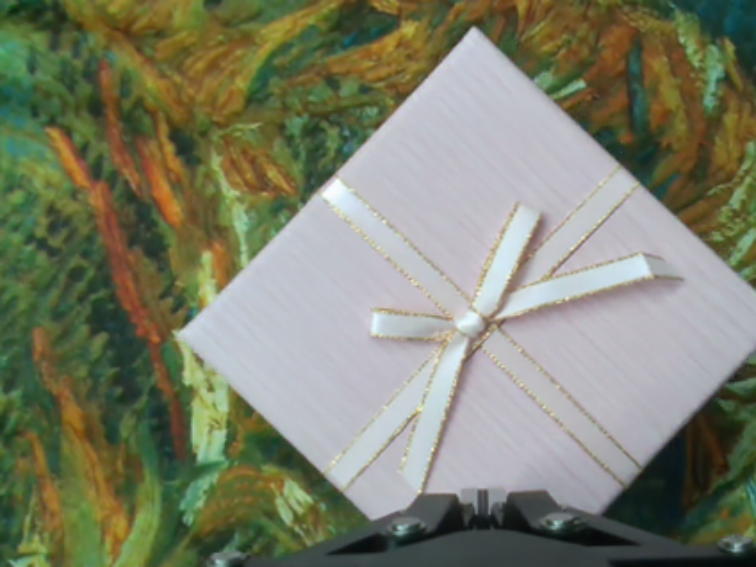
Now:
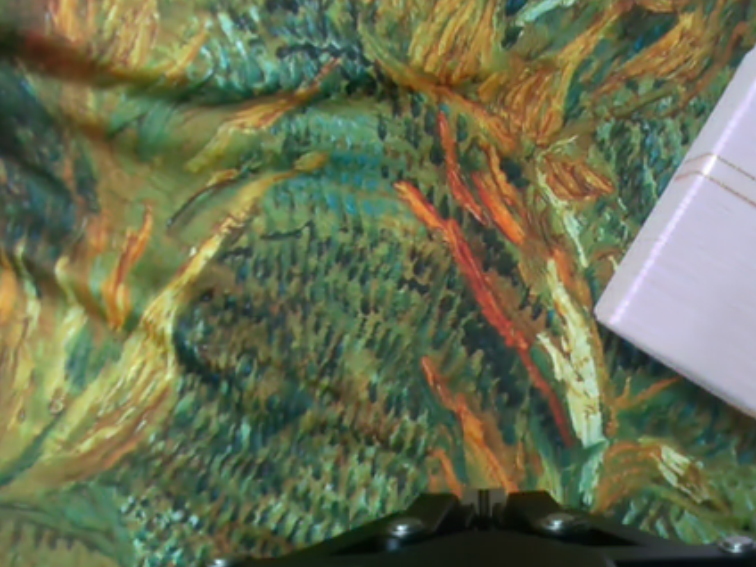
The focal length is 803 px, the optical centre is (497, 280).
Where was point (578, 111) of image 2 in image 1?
[264, 96]
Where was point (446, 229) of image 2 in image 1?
[94, 191]
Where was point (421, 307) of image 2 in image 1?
[47, 271]
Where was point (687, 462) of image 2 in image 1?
[309, 501]
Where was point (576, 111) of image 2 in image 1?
[262, 96]
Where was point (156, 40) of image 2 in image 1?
out of view
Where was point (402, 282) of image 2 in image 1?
[31, 239]
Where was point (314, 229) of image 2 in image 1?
out of view
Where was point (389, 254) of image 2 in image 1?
[23, 204]
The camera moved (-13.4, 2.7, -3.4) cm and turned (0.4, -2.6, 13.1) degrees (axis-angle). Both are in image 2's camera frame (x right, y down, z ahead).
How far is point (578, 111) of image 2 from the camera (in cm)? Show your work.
In image 1: (264, 96)
Lens distortion: small
Without the rotation = (264, 96) rotated by (-0.4, 2.6, -13.1) degrees = (269, 157)
Parallax in x = 269 - 578 = -309 px
Pixels from centre = 269 - 497 = -228 px
Depth = (focal length * move right - pixels from centre * move ahead) / parallax = (803 * (-13.4) - (-228) * (-3.4)) / (-309) = (-10760.2 - 775.2) / (-309) = -11535.4 / (-309) = 37.3 cm
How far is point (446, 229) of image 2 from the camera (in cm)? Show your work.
In image 1: (94, 191)
Lens distortion: small
Without the rotation = (94, 191) rotated by (-0.4, 2.6, -13.1) degrees = (130, 286)
Parallax in x = 130 - 446 = -316 px
Pixels from centre = 130 - 497 = -367 px
Depth = (focal length * move right - pixels from centre * move ahead) / parallax = (803 * (-13.4) - (-367) * (-3.4)) / (-316) = (-10760.2 - 1247.8) / (-316) = -12008 / (-316) = 38.0 cm
